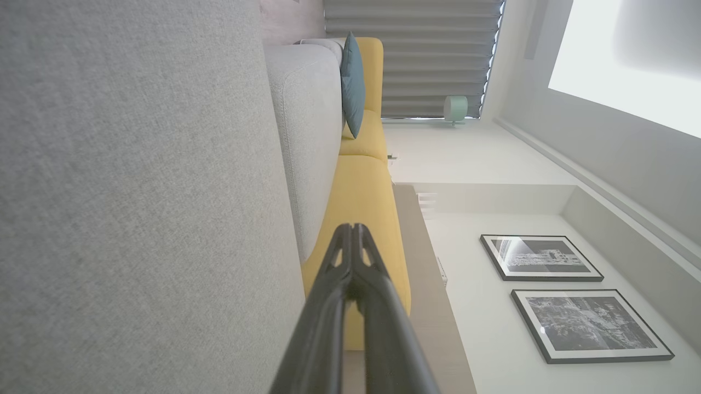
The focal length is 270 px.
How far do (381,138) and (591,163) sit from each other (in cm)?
179.2

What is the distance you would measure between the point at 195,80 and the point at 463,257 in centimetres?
185.0

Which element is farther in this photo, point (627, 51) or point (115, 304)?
point (627, 51)

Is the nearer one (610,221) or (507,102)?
(610,221)

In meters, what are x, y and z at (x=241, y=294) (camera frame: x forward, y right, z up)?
(0.268, -0.110, -0.087)

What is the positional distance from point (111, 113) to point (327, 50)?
4.483ft

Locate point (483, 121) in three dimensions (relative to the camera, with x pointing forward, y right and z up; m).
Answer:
(3.670, 1.851, 1.216)

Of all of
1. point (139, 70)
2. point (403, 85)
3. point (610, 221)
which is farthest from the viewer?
point (403, 85)

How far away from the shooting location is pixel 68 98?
111mm

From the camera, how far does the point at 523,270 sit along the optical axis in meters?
1.622

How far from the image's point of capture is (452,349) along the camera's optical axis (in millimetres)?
961

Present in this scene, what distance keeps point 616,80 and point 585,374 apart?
2.319 meters

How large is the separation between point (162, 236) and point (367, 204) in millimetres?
1079

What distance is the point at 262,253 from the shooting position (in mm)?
320

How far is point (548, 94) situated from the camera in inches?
106.93

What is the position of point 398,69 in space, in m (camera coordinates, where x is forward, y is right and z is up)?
(3.418, 0.626, 1.795)

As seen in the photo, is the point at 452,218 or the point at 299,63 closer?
the point at 299,63

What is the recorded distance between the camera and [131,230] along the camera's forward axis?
0.478 feet

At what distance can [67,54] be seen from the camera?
0.109 metres

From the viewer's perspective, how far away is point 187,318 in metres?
0.192

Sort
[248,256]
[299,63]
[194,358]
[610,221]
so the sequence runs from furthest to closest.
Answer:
[610,221] > [299,63] > [248,256] > [194,358]

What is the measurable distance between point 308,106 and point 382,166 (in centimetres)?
103.8

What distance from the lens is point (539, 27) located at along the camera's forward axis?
2855 mm
